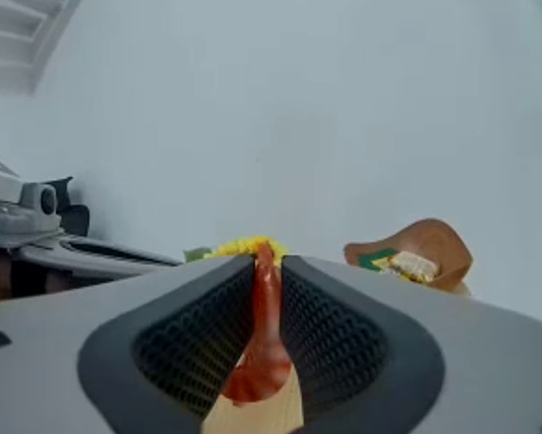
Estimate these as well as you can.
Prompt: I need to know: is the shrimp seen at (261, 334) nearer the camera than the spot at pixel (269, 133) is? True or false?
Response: True

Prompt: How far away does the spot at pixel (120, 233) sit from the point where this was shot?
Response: Roughly 1268 millimetres

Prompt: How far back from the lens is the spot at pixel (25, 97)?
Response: Roughly 1200 millimetres

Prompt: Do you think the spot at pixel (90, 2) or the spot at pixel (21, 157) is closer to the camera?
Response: The spot at pixel (90, 2)

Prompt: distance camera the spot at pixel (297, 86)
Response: Roughly 862 millimetres

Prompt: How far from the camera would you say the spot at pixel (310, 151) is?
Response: Roughly 923 millimetres

